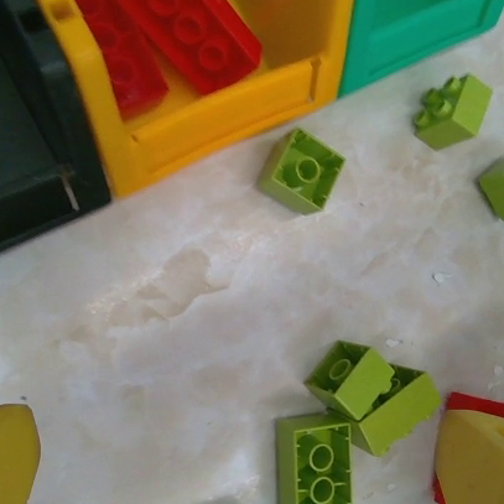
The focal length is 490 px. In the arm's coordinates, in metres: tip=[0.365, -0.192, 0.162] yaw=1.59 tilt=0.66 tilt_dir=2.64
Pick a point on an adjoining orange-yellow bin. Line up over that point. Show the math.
Adjoining orange-yellow bin: at (217, 121)
Going straight down, the gripper lands at: (125, 358)
Gap right in the image ≈ 0.030 m
Gap up in the image ≈ 0.104 m
Image right, in the arm's axes = (cos(yaw), sin(yaw)) = (cos(1.59), sin(1.59)) = (-0.019, 1.000)
Image up, in the arm's axes = (-sin(yaw), cos(yaw)) = (-1.000, -0.019)
Move = gap right × image right + gap up × image up = 0.030 × (-0.019, 1.000) + 0.104 × (-1.000, -0.019) = (-0.105, 0.028) m
Goal = tip + move = (0.365, -0.192) + (-0.105, 0.028) = (0.260, -0.164) m
Distance to move = √((-0.105)² + 0.028²) = 0.109 m
Lined up already (within 0.02 m)? 0.109 ≥ 0.02, so no
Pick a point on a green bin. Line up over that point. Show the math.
Green bin: at (427, 16)
Going straight down, the gripper lands at: (125, 358)
Gap right in the image ≈ 0.139 m
Gap up in the image ≈ 0.171 m
Image right, in the arm's axes = (cos(yaw), sin(yaw)) = (cos(1.59), sin(1.59)) = (-0.019, 1.000)
Image up, in the arm's axes = (-sin(yaw), cos(yaw)) = (-1.000, -0.019)
Move = gap right × image right + gap up × image up = 0.139 × (-0.019, 1.000) + 0.171 × (-1.000, -0.019) = (-0.174, 0.136) m
Goal = tip + move = (0.365, -0.192) + (-0.174, 0.136) = (0.191, -0.056) m
Distance to move = √((-0.174)² + 0.136²) = 0.221 m
Lined up already (within 0.02 m)? 0.221 ≥ 0.02, so no
